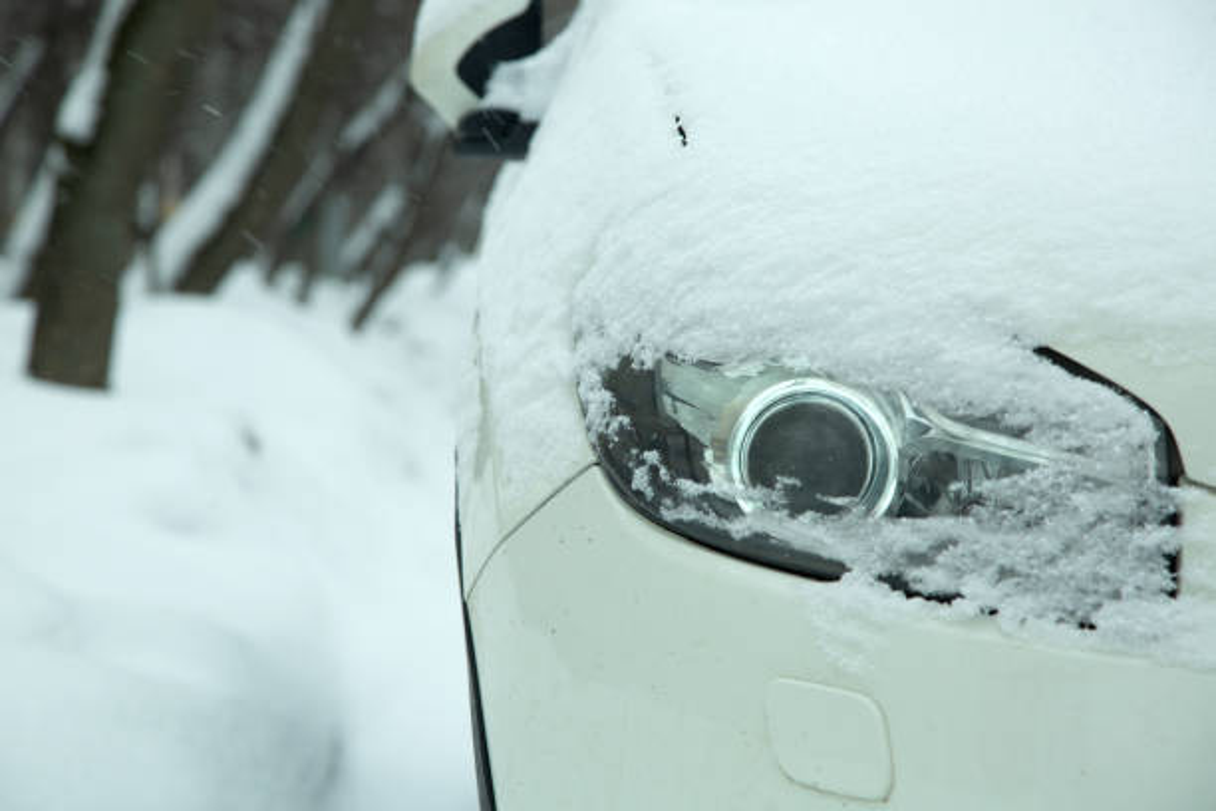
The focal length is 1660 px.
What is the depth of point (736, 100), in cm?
142.6
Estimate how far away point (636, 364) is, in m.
1.316
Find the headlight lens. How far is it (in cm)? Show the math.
Pixel: (811, 458)
Endpoints: (597, 442), (1161, 478)
Span in the image = sqrt((1161 - 597)^2 + (478 - 442)^2) = 565 px
Physical span ≈ 43.0 cm
Distance = focal length * physical span / span in the image = 1660 * 43.0 / 565 = 126.3 cm
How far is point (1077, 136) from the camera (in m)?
1.350
